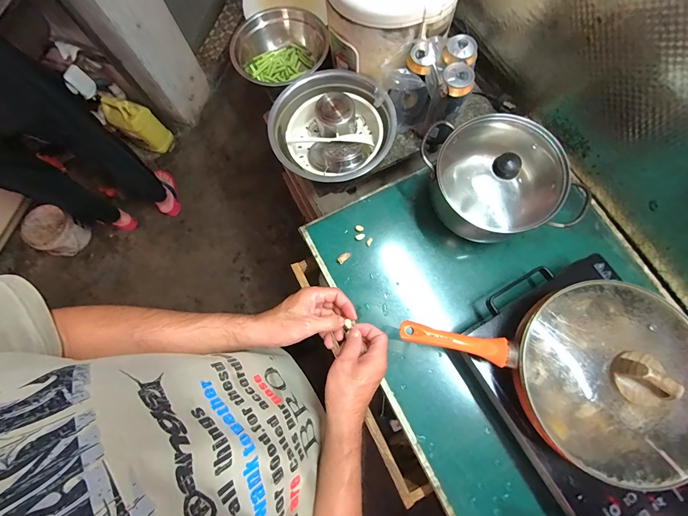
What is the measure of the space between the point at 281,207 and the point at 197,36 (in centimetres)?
120.0

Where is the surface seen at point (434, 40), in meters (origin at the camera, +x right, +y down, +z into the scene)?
(0.161, -0.390, 0.542)

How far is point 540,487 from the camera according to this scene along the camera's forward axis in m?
0.504

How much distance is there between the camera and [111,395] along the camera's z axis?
0.699 ft

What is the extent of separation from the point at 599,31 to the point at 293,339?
2.356ft

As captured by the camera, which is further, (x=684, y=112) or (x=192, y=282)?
(x=192, y=282)

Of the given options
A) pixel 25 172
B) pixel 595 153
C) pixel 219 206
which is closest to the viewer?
pixel 595 153

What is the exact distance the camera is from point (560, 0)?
0.555 m

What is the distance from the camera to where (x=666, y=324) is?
1.497 ft

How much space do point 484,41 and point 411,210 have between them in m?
0.464

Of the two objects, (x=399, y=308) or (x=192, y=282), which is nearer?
(x=399, y=308)

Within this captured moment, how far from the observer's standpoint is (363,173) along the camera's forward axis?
607 mm

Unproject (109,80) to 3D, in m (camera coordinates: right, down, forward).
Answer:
(-1.151, -0.870, 1.486)

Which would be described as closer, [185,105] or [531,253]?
[531,253]

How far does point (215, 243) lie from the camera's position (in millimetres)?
1584

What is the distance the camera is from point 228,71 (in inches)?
69.02

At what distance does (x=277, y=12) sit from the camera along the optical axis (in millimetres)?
740

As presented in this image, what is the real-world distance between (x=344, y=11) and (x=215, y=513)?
73.0 centimetres

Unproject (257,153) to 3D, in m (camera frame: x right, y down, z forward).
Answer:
(-0.473, -0.572, 1.650)

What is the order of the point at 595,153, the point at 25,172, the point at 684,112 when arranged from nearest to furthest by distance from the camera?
1. the point at 684,112
2. the point at 595,153
3. the point at 25,172

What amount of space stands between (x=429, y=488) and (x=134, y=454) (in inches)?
23.30

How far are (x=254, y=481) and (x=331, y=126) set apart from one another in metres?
0.634

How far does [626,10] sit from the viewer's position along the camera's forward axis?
0.470 m
